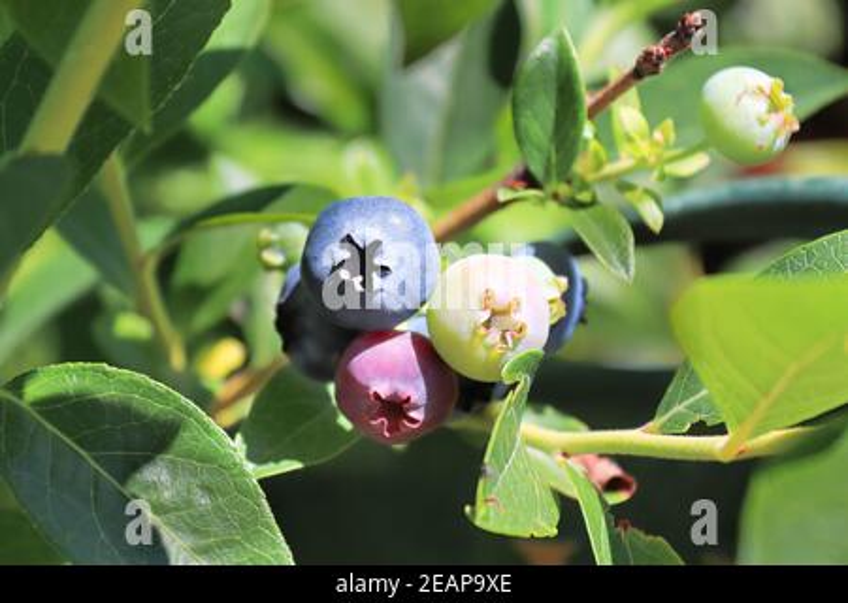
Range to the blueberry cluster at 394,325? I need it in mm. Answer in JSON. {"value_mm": 235}
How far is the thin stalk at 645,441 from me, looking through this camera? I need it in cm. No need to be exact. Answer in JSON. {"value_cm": 24}
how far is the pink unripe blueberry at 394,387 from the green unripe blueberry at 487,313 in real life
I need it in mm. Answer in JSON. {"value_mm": 13}
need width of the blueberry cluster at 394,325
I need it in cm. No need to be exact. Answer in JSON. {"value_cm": 3}
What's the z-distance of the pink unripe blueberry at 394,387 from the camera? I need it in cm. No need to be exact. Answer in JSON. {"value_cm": 23}
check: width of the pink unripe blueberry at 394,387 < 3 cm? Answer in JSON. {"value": true}
